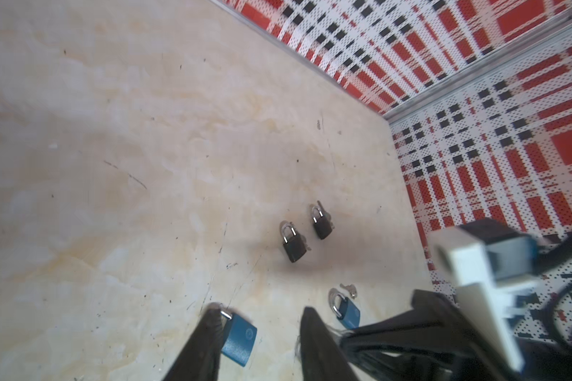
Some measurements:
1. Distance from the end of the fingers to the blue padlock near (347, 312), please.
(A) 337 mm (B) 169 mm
A
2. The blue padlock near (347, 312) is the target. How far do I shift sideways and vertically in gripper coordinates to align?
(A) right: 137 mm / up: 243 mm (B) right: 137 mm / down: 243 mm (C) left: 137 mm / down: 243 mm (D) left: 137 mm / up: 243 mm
B
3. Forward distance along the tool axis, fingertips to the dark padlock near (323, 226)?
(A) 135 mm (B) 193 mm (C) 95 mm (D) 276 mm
D
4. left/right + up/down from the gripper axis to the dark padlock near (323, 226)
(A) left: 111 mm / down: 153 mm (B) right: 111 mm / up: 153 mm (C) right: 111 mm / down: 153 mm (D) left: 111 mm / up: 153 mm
C
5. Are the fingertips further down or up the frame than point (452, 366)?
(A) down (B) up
B
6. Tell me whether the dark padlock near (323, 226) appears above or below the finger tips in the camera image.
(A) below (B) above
B
